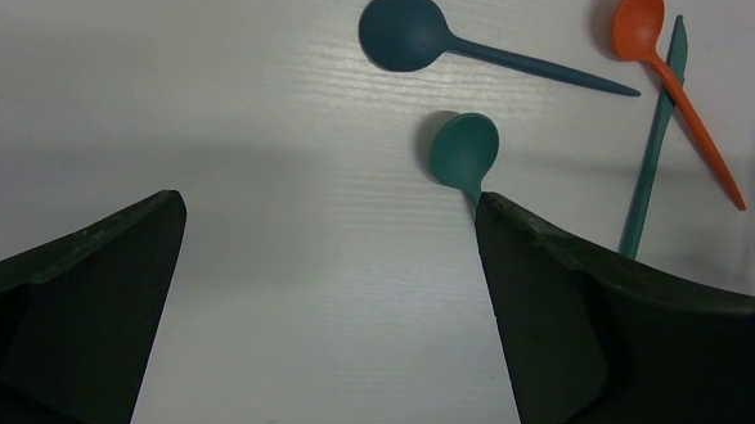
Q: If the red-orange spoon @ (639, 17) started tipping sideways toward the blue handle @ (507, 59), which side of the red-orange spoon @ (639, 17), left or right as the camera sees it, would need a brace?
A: left
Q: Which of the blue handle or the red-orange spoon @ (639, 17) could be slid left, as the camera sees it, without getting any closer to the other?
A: the blue handle
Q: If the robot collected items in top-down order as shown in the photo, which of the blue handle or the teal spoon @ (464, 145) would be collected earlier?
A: the blue handle
